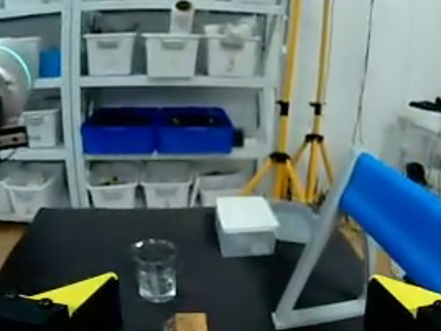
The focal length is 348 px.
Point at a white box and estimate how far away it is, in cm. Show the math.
Pixel: (247, 226)
Edges: (216, 227), (278, 227)
Size in pixels = 278 − 216 = 62 px
Real size ≈ 11.4 cm
Depth = focal length × real size ÷ size in pixels = 348 × 11.4 ÷ 62 = 64.0 cm
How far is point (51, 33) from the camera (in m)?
1.922
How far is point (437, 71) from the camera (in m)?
2.680
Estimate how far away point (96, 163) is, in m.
2.121
